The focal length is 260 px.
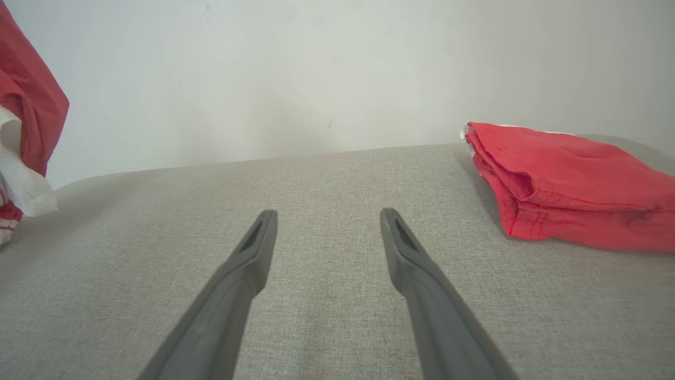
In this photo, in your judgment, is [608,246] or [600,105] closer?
[608,246]

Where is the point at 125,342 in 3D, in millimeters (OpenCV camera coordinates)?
(-155, 96, 179)

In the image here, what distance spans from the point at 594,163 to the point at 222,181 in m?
0.409

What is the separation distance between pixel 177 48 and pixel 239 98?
14.9 centimetres

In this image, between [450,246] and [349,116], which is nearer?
[450,246]

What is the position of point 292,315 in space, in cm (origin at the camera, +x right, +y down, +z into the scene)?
(-3.2, 7.3, 17.8)

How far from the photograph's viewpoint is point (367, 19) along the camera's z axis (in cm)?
44.0

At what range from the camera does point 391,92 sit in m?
0.500

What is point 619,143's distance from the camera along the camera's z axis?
350mm

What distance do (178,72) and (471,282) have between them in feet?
2.117

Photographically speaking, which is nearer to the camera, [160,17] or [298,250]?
[298,250]

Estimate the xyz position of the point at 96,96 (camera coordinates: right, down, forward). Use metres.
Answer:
(-0.564, -0.265, 0.572)

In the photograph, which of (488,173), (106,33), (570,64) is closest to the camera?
(488,173)

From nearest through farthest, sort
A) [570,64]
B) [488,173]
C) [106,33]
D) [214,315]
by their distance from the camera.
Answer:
[214,315]
[488,173]
[570,64]
[106,33]

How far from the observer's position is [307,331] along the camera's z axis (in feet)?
0.552

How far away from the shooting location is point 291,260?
21.6 cm

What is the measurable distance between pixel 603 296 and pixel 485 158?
0.139 metres

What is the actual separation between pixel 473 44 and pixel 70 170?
1049 millimetres

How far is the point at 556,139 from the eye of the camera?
9.85 inches

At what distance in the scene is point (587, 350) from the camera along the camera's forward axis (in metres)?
0.135

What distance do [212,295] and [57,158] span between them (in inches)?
38.68

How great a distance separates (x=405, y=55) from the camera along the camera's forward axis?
463mm

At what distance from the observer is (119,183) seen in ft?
1.380
